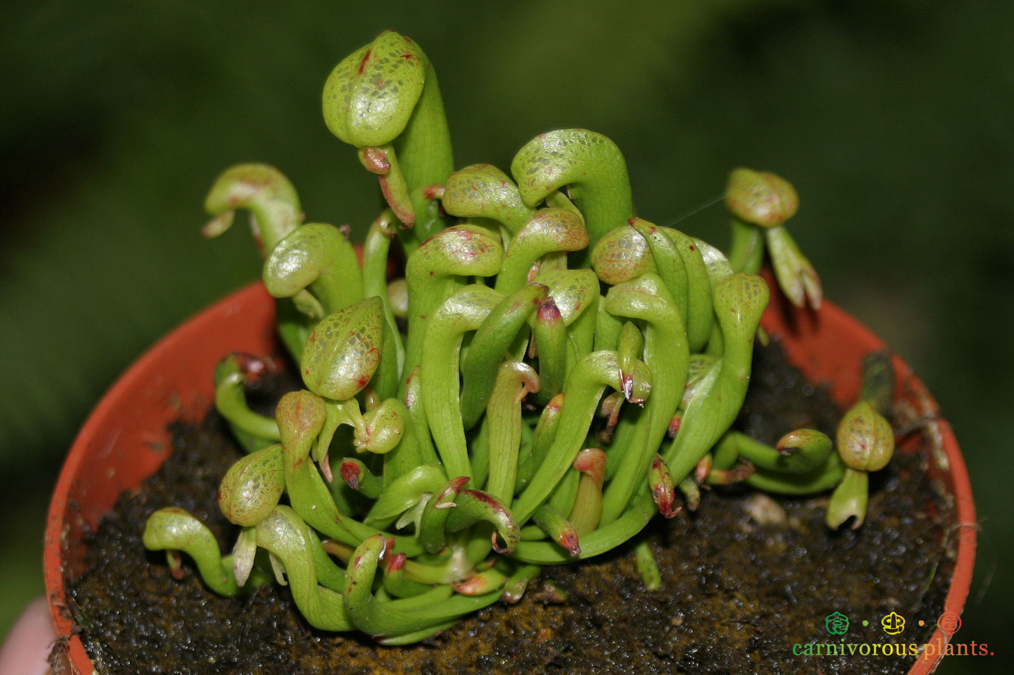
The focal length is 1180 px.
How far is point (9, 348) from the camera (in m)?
0.151
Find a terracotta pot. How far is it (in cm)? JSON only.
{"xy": [250, 326], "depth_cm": 12.4}
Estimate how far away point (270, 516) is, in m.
0.089
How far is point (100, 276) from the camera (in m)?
0.160
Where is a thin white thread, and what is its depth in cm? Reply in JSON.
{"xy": [697, 210], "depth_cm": 10.4}
